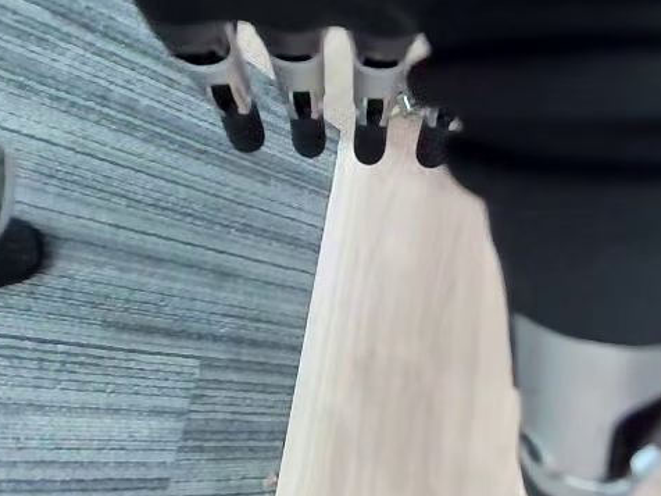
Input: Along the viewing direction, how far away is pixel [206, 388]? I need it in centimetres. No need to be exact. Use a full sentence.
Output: The camera sees pixel [206, 388] at a depth of 47 centimetres.
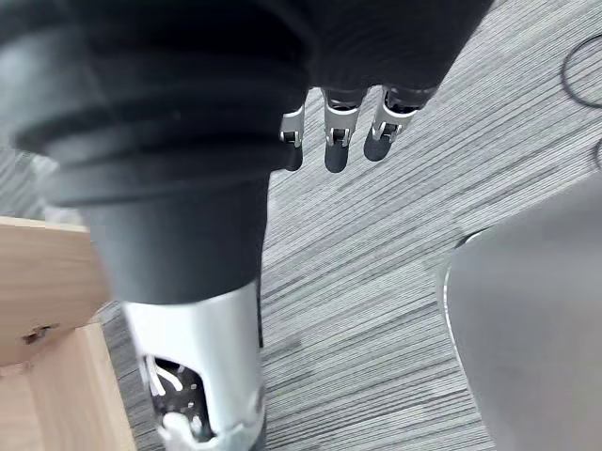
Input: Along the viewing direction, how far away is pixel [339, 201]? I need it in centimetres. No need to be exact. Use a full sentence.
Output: The camera sees pixel [339, 201] at a depth of 60 centimetres.
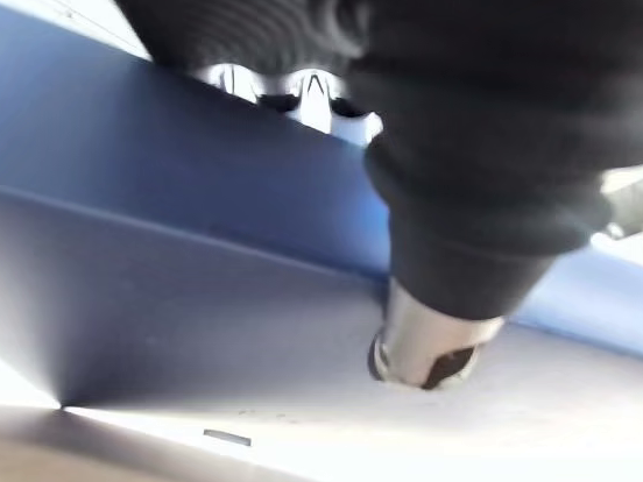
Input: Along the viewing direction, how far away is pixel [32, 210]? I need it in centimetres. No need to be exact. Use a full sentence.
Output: The camera sees pixel [32, 210] at a depth of 7 centimetres.
